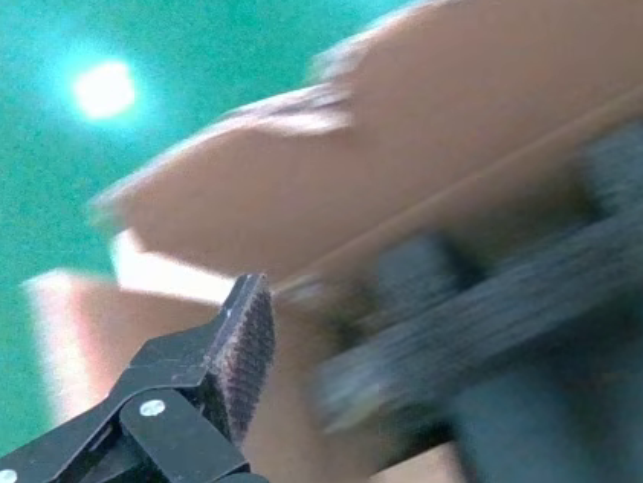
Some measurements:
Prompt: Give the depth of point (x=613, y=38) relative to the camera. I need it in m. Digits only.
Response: 0.262

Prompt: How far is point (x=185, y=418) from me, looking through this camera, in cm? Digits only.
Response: 10.7

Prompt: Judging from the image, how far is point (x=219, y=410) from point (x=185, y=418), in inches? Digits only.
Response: 0.7

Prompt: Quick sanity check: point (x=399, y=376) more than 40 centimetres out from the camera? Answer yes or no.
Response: No

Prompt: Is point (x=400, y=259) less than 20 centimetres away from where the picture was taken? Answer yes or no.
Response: No

